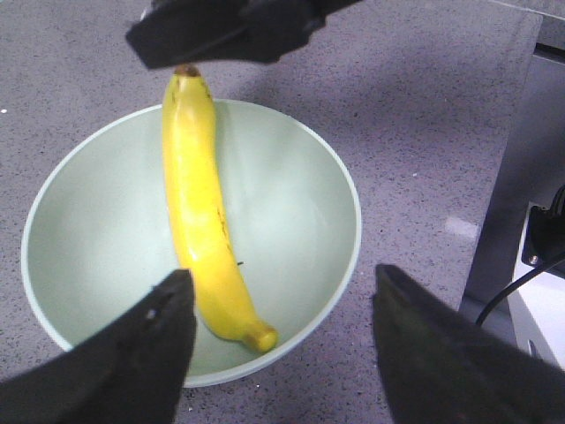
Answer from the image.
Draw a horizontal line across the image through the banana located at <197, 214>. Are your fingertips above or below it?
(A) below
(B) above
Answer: (A)
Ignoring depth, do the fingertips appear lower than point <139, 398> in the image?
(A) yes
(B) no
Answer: (B)
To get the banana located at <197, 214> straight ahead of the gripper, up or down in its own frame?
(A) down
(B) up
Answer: (A)
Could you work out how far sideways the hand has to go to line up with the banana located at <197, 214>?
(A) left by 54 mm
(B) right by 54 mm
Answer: (A)
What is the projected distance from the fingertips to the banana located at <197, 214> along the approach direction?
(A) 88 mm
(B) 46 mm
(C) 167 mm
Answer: (C)
